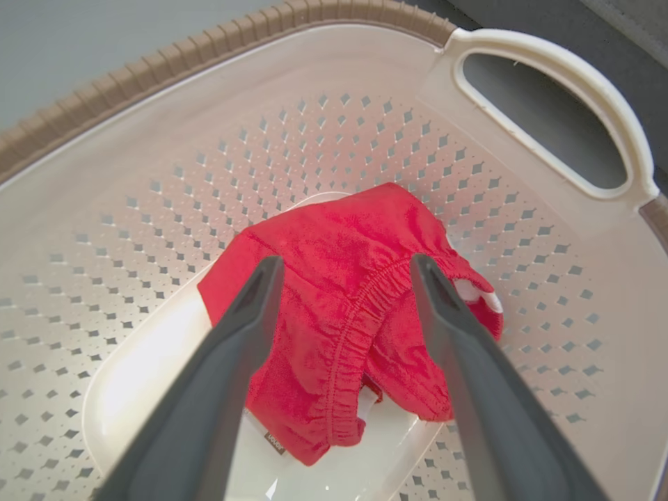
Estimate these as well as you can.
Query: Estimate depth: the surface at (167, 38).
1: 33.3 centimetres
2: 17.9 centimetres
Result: 1
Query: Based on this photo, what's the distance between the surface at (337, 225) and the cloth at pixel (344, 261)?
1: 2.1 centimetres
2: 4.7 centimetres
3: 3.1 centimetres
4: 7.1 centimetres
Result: 1
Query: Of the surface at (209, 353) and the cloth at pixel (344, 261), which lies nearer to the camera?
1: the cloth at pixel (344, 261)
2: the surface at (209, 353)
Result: 2
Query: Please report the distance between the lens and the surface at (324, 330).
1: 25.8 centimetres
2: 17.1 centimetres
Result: 2
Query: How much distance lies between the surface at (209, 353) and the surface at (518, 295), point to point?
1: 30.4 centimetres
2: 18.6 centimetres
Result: 2
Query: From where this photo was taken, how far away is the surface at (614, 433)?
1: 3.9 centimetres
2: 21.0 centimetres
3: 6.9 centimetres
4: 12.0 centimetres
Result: 4
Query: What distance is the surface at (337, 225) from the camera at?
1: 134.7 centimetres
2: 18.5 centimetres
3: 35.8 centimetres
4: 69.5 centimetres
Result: 2
